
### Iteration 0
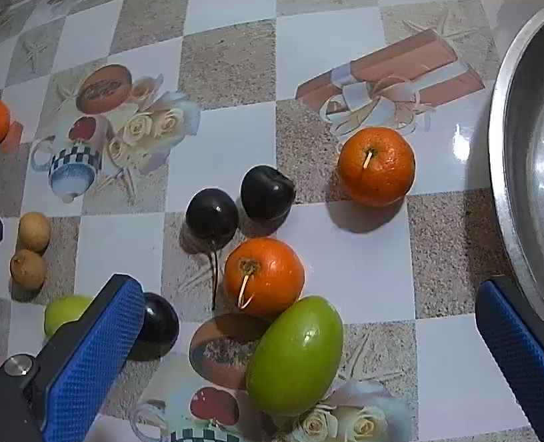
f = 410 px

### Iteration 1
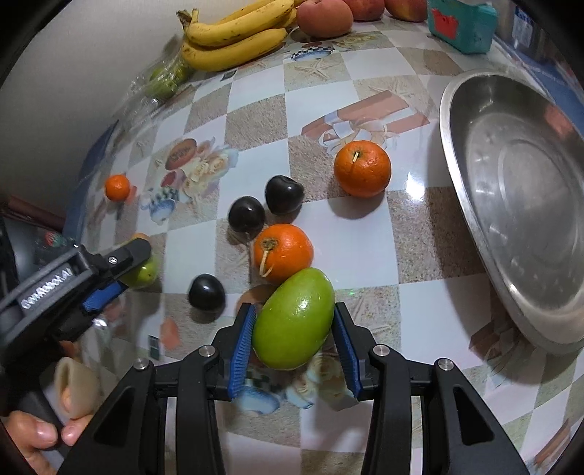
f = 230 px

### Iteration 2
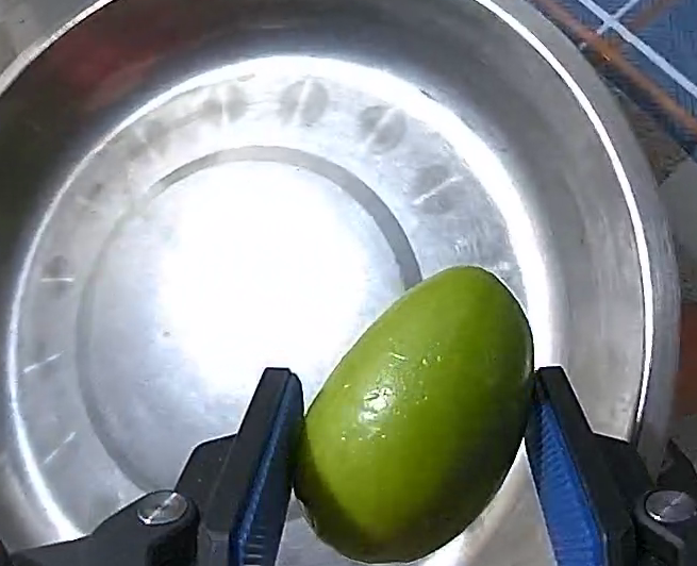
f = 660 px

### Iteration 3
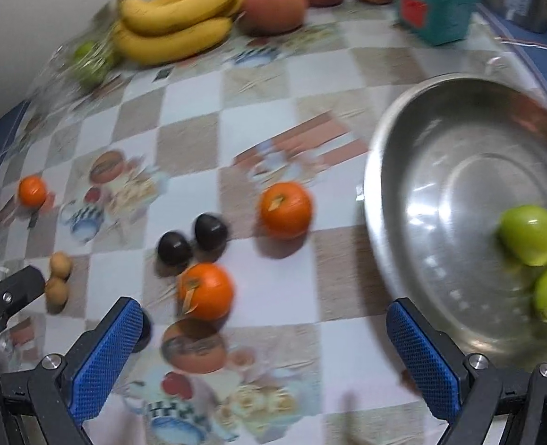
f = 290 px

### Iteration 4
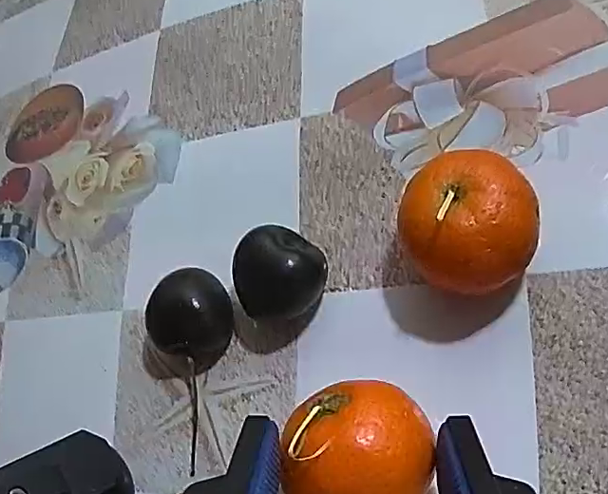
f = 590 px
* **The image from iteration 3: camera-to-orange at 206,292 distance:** 16.5 centimeters
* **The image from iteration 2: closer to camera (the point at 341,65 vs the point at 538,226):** the point at 538,226
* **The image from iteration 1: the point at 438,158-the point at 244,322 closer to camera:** the point at 244,322
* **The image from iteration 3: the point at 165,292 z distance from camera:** 20.2 centimeters
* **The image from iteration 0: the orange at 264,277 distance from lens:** 17.4 centimeters
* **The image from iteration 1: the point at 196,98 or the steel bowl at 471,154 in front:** the steel bowl at 471,154
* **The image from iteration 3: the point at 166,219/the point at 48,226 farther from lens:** the point at 48,226
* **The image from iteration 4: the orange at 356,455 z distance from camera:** 10.7 centimeters
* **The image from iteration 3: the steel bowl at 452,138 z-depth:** 19.5 centimeters
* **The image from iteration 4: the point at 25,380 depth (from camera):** 20.5 centimeters
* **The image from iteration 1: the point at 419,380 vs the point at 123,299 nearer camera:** the point at 419,380
